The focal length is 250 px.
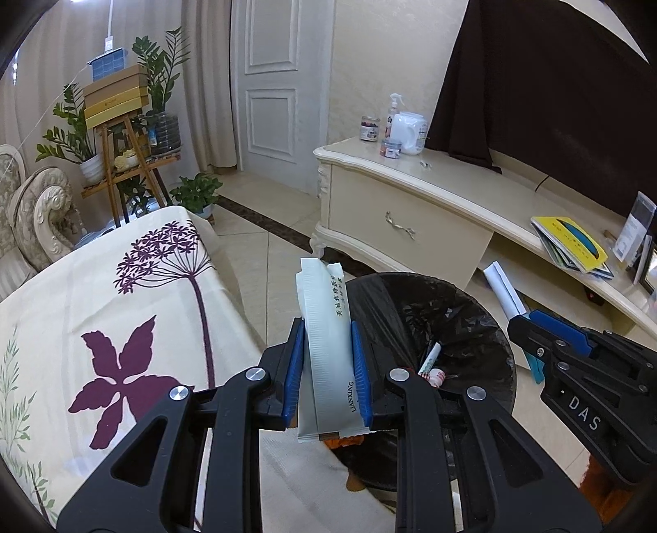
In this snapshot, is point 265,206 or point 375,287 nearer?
point 375,287

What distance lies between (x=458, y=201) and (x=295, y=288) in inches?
28.43

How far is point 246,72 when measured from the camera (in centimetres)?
139.9

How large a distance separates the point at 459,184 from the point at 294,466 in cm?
81.5

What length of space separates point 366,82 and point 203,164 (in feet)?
4.655

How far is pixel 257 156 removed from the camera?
1820 mm

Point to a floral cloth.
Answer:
(103, 328)

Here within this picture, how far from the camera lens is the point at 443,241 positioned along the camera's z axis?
2.415 ft

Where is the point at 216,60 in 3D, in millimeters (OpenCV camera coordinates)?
(-858, -1545, 1303)

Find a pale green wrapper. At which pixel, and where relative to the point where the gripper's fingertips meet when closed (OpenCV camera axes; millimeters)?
(327, 349), offset (-1, 4, -18)

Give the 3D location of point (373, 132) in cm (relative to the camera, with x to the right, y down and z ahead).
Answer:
(18.5, -55.3, 94.5)

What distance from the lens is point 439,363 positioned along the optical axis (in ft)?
1.077

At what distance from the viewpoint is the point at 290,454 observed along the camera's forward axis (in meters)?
0.115

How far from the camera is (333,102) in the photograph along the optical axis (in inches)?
49.06

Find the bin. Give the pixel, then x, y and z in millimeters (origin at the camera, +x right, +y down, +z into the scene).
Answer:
(472, 312), at (192, 64, 298)

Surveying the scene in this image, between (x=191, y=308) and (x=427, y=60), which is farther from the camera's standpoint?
(x=427, y=60)

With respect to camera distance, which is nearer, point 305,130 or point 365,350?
point 365,350

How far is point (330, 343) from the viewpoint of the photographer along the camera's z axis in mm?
114

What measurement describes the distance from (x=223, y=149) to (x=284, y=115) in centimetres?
67.0

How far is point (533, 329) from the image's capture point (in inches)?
4.39
